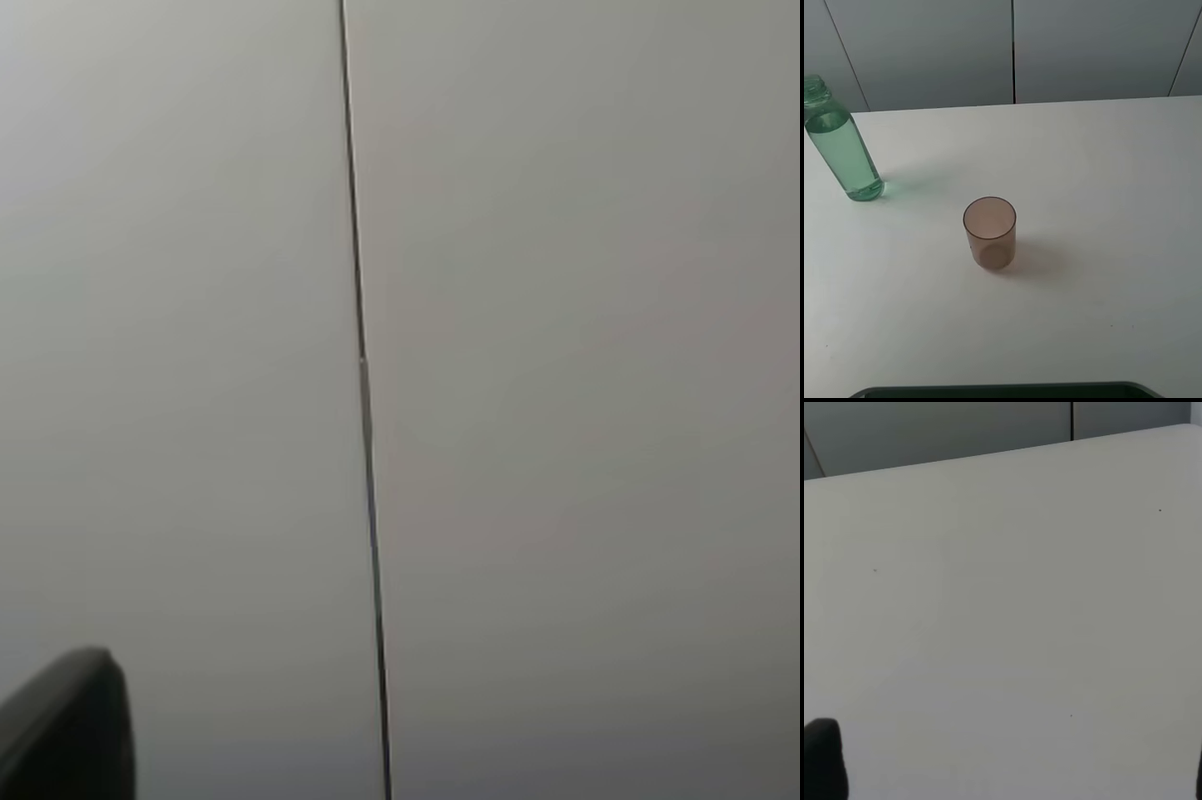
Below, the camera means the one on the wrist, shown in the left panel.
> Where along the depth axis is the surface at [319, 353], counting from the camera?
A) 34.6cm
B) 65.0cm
B) 65.0cm
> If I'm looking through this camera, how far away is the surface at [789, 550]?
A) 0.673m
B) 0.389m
A) 0.673m
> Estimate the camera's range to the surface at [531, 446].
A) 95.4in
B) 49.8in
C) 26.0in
C) 26.0in
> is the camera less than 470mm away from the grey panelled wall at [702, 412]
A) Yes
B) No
B) No
